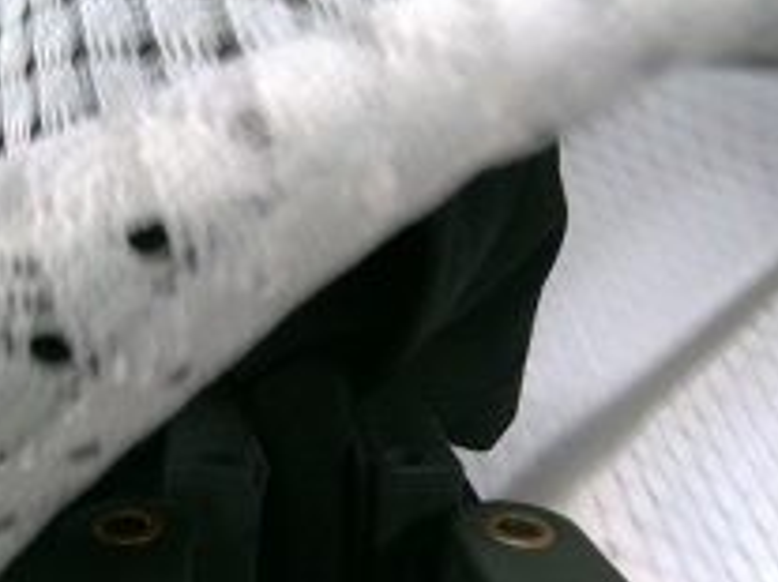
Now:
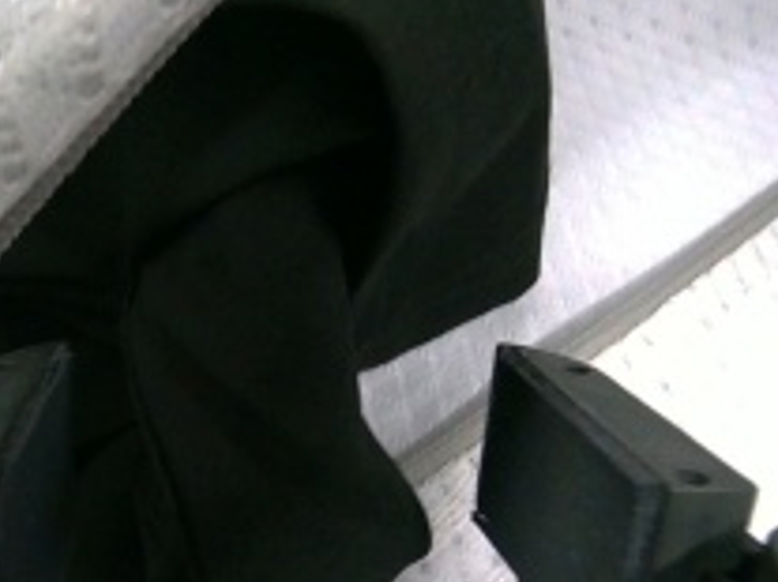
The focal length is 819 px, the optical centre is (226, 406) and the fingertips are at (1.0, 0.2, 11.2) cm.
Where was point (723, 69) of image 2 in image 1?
[684, 189]
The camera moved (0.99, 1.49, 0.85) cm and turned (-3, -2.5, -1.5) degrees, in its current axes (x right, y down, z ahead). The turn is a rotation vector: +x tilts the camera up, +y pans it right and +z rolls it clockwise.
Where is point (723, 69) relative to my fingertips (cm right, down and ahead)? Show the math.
In image 1: (684, 189)
Lens distortion: small
Corrected for the turn = (684, 189) rotated by (3, 2.5, 1.5) degrees = (746, 149)
Shift in y = 149 - 69 = 80 px
Pixels from centre = 149 - 406 = -257 px
Depth = (focal length × move down - pixels from centre × move ahead) / shift = (819 × 1.49 - (-257) × 0.85) / 80 = (1220.31 - (-218.45)) / 80 = 1438.76 / 80 = 18.0 cm
Right of the camera ≈ 11.1 cm
Down from the camera ≈ -7.5 cm
Offset = (right, down, depth) - fingertips = (11.1, -7.5, 18.0) - (1.0, 0.2, 11.2) = (10.1, -7.7, 6.8) cm
Between the fingers? no
